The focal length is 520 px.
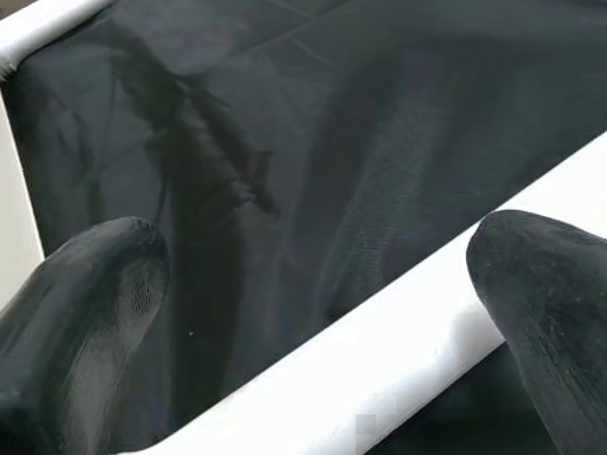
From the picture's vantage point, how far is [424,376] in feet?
0.468

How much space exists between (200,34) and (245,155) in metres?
0.155

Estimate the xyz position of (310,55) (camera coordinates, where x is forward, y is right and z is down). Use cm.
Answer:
(33.7, 0.5, -11.3)

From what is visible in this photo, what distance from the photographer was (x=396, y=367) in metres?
0.141

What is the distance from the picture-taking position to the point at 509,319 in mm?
92

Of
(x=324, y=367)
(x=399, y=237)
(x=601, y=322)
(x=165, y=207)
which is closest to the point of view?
(x=601, y=322)

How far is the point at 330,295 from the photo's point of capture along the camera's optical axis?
0.720 ft

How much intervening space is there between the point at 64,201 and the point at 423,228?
22.4cm

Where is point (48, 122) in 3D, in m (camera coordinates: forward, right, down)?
(0.387, -0.196, -0.081)

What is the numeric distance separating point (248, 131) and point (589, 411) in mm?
260

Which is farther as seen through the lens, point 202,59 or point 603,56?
point 202,59

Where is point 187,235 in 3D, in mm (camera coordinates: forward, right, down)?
(270, -61, 4)

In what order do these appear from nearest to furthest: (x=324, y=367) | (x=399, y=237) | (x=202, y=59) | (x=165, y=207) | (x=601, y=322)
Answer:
1. (x=601, y=322)
2. (x=324, y=367)
3. (x=399, y=237)
4. (x=165, y=207)
5. (x=202, y=59)

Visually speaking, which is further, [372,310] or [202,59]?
[202,59]

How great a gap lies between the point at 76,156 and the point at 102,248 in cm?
30.2

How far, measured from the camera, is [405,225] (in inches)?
9.07

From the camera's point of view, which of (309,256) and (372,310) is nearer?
(372,310)

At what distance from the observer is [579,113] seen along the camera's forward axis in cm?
24.2

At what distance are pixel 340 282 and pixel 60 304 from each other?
164mm

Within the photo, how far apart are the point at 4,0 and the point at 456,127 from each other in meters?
0.481

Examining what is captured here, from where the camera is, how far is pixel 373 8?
35.0cm

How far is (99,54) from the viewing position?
0.425m

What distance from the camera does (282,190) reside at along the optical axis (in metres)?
0.269
